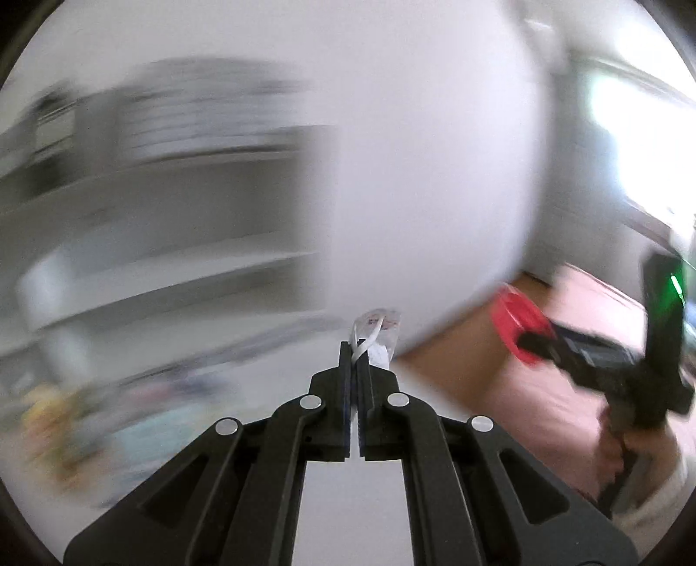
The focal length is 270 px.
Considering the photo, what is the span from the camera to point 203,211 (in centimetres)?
40.7

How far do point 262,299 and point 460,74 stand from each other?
3.170 ft

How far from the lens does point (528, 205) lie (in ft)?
4.842

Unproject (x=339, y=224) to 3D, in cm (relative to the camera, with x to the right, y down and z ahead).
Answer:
(-1.7, -14.8, 64.9)

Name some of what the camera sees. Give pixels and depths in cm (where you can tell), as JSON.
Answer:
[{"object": "lid", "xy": [520, 322], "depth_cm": 22.7}, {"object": "bright window", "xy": [644, 144]}, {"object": "small crumpled clear-and-white wrapper", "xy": [377, 333]}, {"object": "white wall", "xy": [426, 174], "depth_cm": 75.4}]

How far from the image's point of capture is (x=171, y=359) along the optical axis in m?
0.368

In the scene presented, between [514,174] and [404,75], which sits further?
[514,174]

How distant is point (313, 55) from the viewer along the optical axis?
1.296 feet

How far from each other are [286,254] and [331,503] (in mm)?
394

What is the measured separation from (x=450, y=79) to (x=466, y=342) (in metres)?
1.379

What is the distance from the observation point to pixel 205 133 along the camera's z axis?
33.8 cm

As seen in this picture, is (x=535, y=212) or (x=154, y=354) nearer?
(x=154, y=354)

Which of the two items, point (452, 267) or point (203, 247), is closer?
point (203, 247)

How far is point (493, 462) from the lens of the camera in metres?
0.049

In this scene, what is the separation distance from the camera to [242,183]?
0.432 m

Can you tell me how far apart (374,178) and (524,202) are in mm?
1345

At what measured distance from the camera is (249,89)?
0.340 m

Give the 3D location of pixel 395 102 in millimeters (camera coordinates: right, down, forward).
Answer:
(125, -475, 573)
